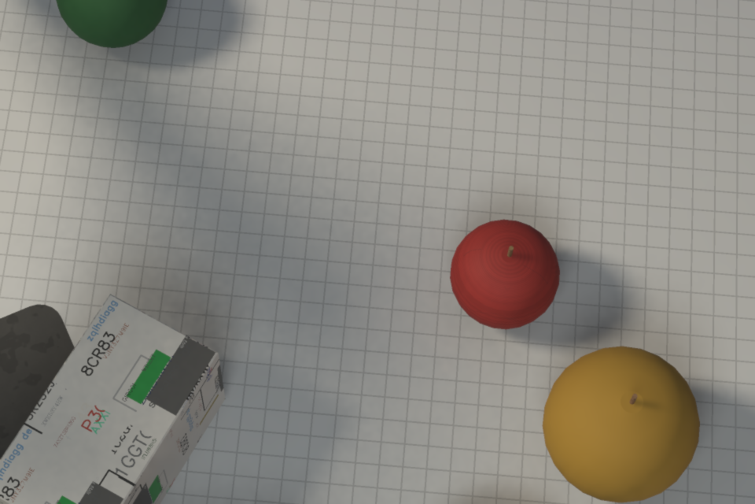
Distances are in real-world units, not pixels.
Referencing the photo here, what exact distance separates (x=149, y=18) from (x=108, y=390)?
0.246 meters

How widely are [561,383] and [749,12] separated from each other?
0.300m

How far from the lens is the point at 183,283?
42.12 inches

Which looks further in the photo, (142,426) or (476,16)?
(476,16)

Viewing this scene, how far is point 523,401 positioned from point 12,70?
367mm

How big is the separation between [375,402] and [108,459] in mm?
170

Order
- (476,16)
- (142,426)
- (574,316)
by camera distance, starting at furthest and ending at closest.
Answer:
1. (476,16)
2. (574,316)
3. (142,426)

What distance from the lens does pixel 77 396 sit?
0.959m

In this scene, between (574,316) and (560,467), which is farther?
(574,316)

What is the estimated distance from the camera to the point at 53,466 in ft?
3.096

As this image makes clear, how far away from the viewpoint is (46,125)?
43.55 inches

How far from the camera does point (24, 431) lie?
950 millimetres

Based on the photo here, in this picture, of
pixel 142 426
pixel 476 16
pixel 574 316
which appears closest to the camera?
pixel 142 426

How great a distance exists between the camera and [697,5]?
3.775ft

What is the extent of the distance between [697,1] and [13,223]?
44.0 centimetres

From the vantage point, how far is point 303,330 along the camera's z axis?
1061mm

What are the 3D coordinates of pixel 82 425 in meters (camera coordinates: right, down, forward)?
(-0.152, 0.089, 0.953)

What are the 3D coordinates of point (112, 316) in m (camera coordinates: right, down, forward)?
(-0.140, 0.034, 0.976)

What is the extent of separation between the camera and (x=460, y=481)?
1029 mm

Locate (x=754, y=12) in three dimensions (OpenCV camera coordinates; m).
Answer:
(0.234, -0.149, 1.150)

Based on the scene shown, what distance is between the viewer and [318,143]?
110.7 cm

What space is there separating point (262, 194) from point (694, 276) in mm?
258
